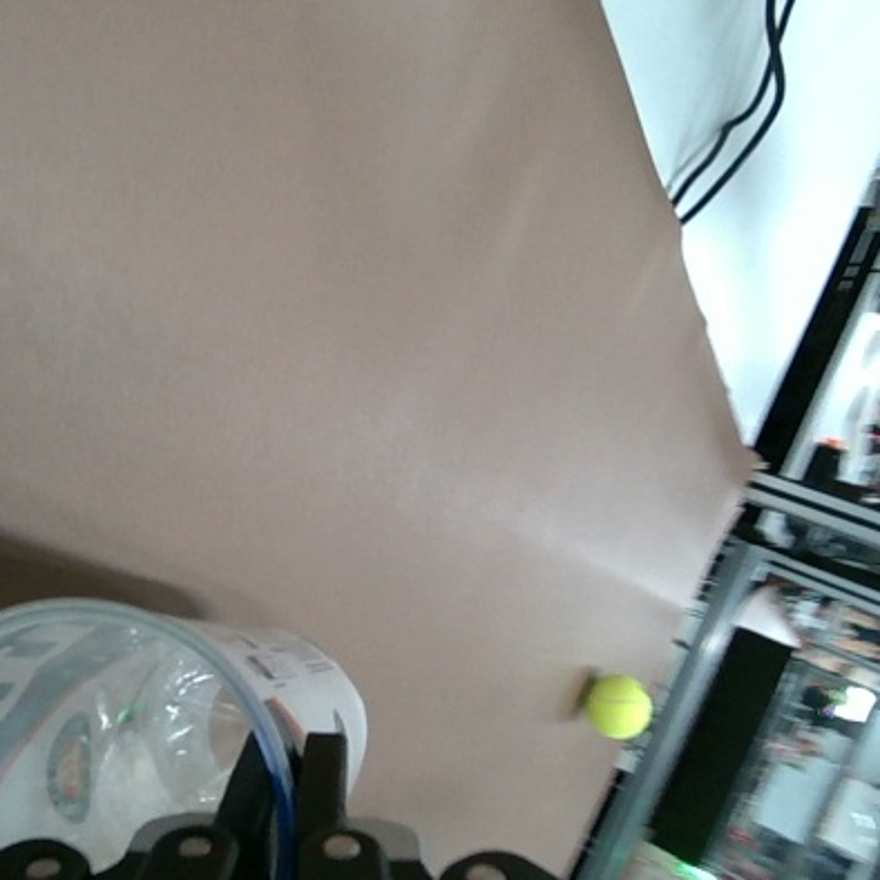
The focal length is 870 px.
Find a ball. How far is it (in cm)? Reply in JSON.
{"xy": [615, 704], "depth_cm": 90.5}
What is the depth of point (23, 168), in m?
0.22
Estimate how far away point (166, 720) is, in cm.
21.7
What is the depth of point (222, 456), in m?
0.32
